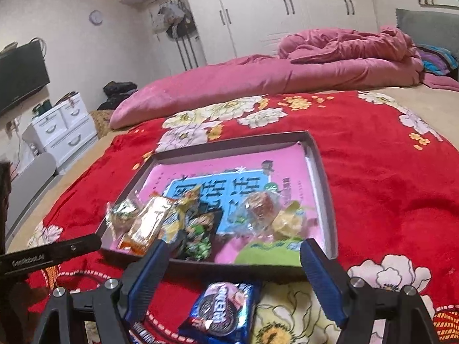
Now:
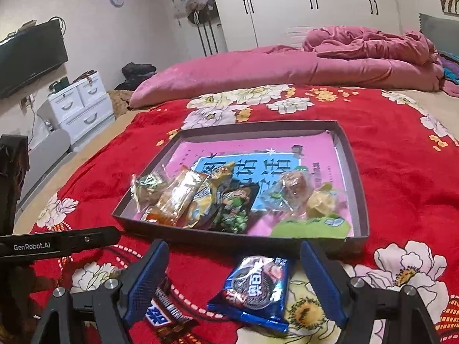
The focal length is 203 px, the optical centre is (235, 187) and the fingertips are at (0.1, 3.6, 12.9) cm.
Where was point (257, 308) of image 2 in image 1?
[221, 335]
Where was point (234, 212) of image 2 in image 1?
[197, 240]
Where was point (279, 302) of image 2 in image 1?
[242, 329]
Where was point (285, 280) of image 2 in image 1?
[249, 306]
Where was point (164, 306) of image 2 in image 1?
[137, 332]
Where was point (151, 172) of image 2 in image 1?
[125, 199]
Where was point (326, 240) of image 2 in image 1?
[286, 267]
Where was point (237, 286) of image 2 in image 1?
[203, 313]
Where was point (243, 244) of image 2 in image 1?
[208, 270]
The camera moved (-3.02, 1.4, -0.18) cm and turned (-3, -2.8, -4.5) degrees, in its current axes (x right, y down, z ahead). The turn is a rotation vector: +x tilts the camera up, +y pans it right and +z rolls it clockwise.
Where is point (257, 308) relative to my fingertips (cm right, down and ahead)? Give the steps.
In image 1: (221, 335)
Lens distortion: too large to triangulate
Estimated depth ≈ 13.7 cm
Right of the camera ≈ 1.6 cm
Down from the camera ≈ 9.4 cm
From the fingertips = (right, down, depth) - fingertips = (1.6, 9.4, 13.7) - (0.1, 3.6, 12.9) = (1.5, 5.8, 0.8) cm
Between the fingers? no
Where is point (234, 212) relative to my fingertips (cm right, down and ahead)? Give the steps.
In image 1: (197, 240)
Lens distortion: small
Without the rotation = (197, 240) rotated by (3, 2.8, 4.5) degrees = (204, 226)
Disparity in x = 204 - 234 = -30 px
Pixels from centre = 204 - 235 = -31 px
Depth = (focal length × move right - pixels from centre × move ahead) / disparity = (203 × (-3.02) - (-31) × (-0.18)) / (-30) = (-613.06 - 5.58) / (-30) = -618.64 / (-30) = 20.6 cm
Right of the camera = (x - centre x) × depth / focal length = (234 - 235) × 20.6 / 203 = -0.1 cm
Down from the camera = (y - centre y) × depth / focal length = (212 - 187) × 20.6 / 203 = 2.5 cm
From the fingertips = (right, down, depth) - fingertips = (-0.1, 2.5, 20.6) - (0.1, 3.6, 12.9) = (-0.2, -1.1, 7.7) cm
Between the fingers? no
